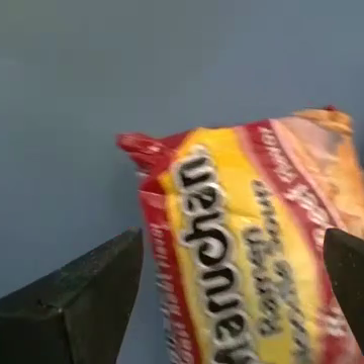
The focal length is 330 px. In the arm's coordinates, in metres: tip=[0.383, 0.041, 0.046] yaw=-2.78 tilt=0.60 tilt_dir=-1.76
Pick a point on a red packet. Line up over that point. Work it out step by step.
Red packet: pixel (253, 243)
Where the gripper would land: (232, 241)
Gap right in the picture ≈ 0.007 m
Gap up in the picture ≈ -0.001 m
Picture right, in the arm's axes = (cos(yaw), sin(yaw)) = (cos(-2.78), sin(-2.78)) = (-0.935, -0.354)
Picture up, in the arm's axes = (-sin(yaw), cos(yaw)) = (0.354, -0.935)
Move = gap right × picture right + gap up × picture up = 0.007 × (-0.935, -0.354) + (-0.001) × (0.354, -0.935) = (-0.007, -0.002) m
Goal = tip + move = (0.383, 0.041) + (-0.007, -0.002) = (0.376, 0.039) m
Length of the move = √((-0.007)² + (-0.002)²) = 0.007 m
Lined up already (within 0.02 m)? 0.007 < 0.02, so yes
